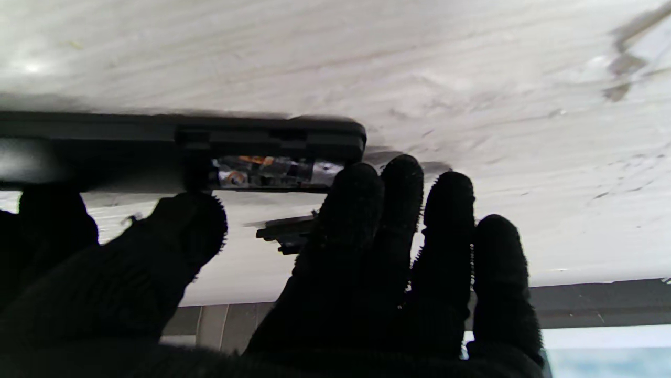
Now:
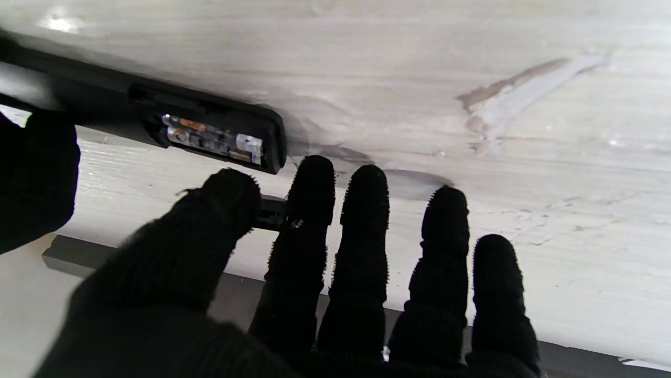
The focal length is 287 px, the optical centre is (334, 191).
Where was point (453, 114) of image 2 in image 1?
[598, 57]
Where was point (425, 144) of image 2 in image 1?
[544, 105]
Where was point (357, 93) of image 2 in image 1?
[472, 58]
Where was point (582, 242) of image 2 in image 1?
out of view
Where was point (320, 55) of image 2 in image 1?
[432, 15]
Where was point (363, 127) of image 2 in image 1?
[466, 103]
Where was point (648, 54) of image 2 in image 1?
out of view
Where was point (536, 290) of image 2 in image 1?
[611, 237]
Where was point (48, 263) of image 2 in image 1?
hidden
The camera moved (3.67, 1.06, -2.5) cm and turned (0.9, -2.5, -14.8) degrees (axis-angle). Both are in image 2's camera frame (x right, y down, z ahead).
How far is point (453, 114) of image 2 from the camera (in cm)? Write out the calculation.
Match in image 1: (598, 57)
Lens distortion: small
Corrected for the turn = (598, 57) rotated by (-0.9, 2.5, 14.8) degrees = (647, 133)
Shift in x = 647 - 453 = 194 px
Pixels from centre = 647 - 334 = 313 px
Depth = (focal length * move right - pixels from centre * move ahead) / shift = (287 * 3.67 - 313 * (-2.5)) / 194 = (1053.29 - (-782.5)) / 194 = 1835.79 / 194 = 9.5 cm
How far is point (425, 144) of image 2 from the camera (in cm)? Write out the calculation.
Match in image 1: (544, 105)
Lens distortion: small
Corrected for the turn = (544, 105) rotated by (-0.9, 2.5, 14.8) degrees = (578, 167)
Shift in x = 578 - 425 = 153 px
Pixels from centre = 578 - 334 = 244 px
Depth = (focal length * move right - pixels from centre * move ahead) / shift = (287 * 3.67 - 244 * (-2.5)) / 153 = (1053.29 - (-610)) / 153 = 1663.29 / 153 = 10.9 cm
